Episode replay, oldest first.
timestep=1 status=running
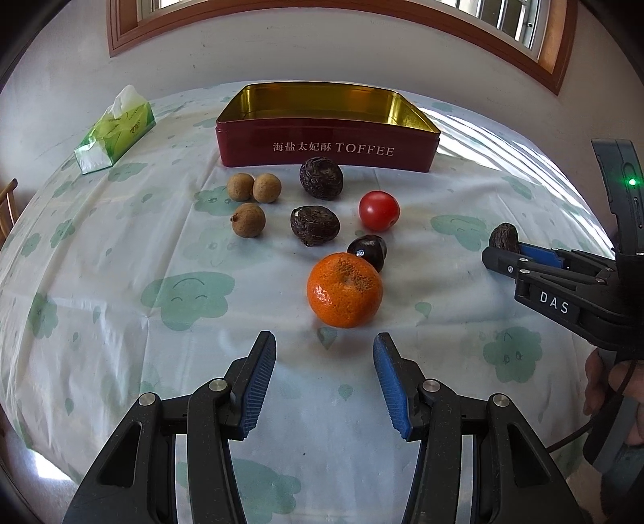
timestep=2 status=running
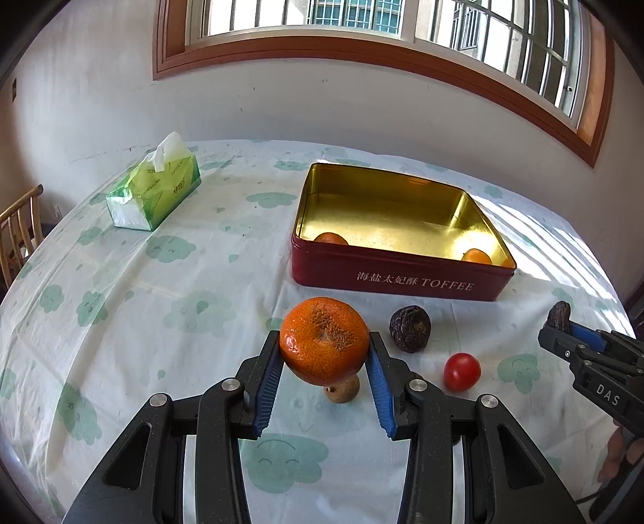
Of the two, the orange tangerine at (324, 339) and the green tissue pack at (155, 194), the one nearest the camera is the orange tangerine.
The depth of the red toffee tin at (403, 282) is 22 cm.
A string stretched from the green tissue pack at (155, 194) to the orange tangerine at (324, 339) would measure 29 cm.
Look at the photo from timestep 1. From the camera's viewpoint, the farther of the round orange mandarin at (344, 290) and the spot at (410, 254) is the spot at (410, 254).
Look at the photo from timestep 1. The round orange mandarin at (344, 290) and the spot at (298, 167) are 16 cm apart.
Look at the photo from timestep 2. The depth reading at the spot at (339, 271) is 21 cm.
